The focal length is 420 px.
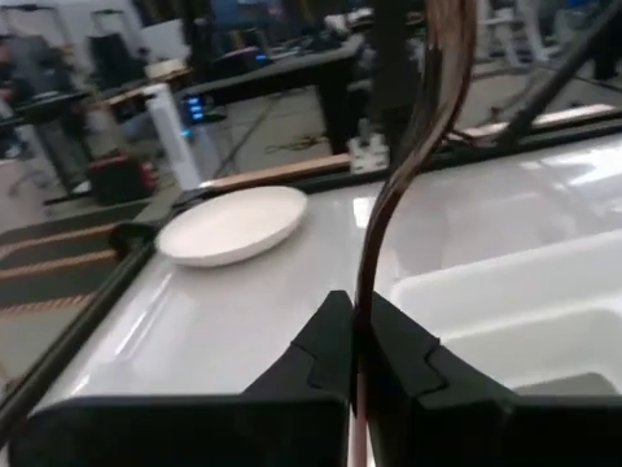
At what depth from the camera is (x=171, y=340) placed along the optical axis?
39.7 centimetres

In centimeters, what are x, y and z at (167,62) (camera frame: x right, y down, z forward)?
(-162.5, -193.5, 480.2)

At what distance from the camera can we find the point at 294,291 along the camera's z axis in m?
0.421

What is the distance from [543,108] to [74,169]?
4522 mm

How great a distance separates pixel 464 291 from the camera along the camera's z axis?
0.988 feet

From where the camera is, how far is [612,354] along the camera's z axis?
236 mm

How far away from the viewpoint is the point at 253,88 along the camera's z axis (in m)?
1.171

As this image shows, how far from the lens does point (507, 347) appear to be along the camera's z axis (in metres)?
0.251

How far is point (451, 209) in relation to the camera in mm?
496

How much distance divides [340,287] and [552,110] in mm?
501

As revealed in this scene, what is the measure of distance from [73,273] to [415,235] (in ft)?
9.363

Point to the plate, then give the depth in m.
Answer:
[232, 223], 0.576 m

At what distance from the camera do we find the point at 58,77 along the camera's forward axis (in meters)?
3.843

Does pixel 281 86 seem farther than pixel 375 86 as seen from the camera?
Yes

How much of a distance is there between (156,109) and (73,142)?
1443 mm

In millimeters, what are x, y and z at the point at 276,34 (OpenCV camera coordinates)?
(-113, -654, 1384)

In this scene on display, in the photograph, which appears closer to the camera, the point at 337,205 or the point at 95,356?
the point at 95,356

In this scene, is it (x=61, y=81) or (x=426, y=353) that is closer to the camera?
(x=426, y=353)
